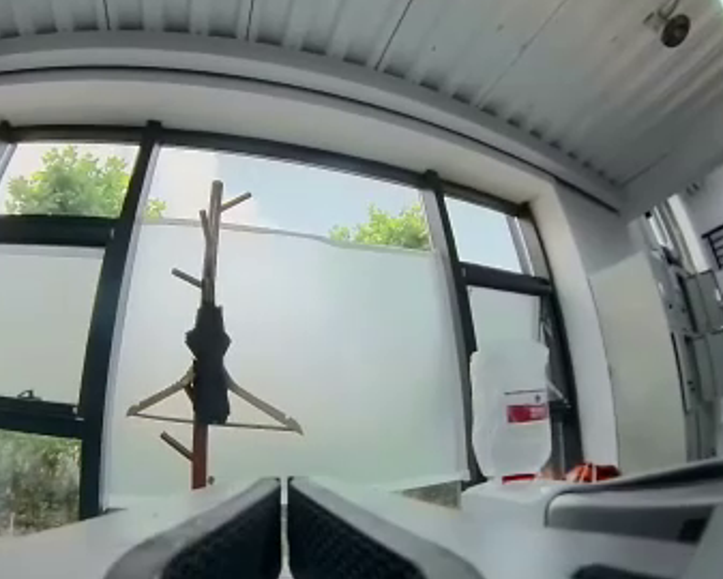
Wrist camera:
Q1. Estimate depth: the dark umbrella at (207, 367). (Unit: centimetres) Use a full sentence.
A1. Relative to the camera, the dark umbrella at (207, 367) sits at a depth of 57 cm.

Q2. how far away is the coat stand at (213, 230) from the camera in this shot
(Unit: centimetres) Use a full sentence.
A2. The range from the camera to the coat stand at (213, 230) is 74 cm.

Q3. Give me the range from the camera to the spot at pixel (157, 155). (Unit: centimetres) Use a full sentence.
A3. From the lens, the spot at pixel (157, 155) is about 141 cm away.

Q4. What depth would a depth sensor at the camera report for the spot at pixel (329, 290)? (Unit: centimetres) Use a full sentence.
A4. The spot at pixel (329, 290) is at a depth of 155 cm.

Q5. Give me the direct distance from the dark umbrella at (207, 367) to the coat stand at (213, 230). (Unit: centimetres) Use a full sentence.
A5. The distance from the dark umbrella at (207, 367) to the coat stand at (213, 230) is 36 cm.

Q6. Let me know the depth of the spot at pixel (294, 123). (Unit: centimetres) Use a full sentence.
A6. The spot at pixel (294, 123) sits 161 cm from the camera.

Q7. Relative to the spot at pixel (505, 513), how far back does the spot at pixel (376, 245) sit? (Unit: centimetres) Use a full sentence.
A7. The camera's distance to the spot at pixel (376, 245) is greater than its distance to the spot at pixel (505, 513) by 92 cm.

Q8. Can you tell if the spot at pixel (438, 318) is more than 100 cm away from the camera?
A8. Yes

